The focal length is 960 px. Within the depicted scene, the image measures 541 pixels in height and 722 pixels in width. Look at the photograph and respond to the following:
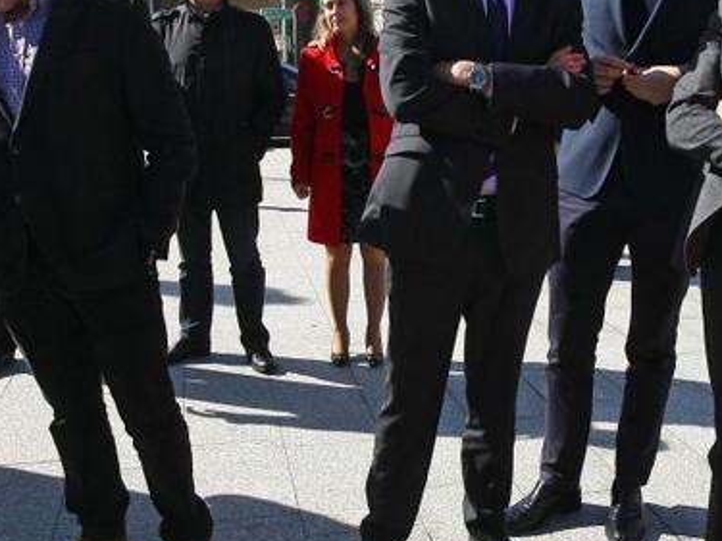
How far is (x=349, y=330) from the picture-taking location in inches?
229

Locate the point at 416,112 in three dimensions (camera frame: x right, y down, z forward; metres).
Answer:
(0.16, -0.44, 2.70)

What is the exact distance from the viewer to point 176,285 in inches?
283

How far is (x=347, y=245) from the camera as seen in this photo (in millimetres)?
5330

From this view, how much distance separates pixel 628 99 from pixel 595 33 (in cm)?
28

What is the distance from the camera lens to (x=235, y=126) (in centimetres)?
535

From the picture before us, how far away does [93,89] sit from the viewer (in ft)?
9.42

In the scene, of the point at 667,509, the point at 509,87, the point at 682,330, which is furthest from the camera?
the point at 682,330

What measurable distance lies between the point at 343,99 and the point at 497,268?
259 cm

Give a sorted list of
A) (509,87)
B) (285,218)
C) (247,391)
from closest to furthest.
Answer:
(509,87), (247,391), (285,218)

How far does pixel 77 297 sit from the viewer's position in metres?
2.94

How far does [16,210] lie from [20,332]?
1.33 ft

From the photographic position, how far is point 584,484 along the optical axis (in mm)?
3720

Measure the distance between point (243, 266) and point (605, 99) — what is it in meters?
2.80

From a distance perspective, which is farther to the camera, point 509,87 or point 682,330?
point 682,330

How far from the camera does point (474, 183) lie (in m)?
2.79

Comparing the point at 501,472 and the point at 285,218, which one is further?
the point at 285,218

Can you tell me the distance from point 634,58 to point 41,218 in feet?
6.20

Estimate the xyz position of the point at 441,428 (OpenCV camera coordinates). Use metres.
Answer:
(0.37, 0.72, 4.33)

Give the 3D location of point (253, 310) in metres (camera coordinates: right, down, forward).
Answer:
(-0.58, 0.23, 5.41)

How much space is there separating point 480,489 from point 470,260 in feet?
2.54

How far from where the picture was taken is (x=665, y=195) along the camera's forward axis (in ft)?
9.98

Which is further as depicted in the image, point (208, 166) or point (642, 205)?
point (208, 166)
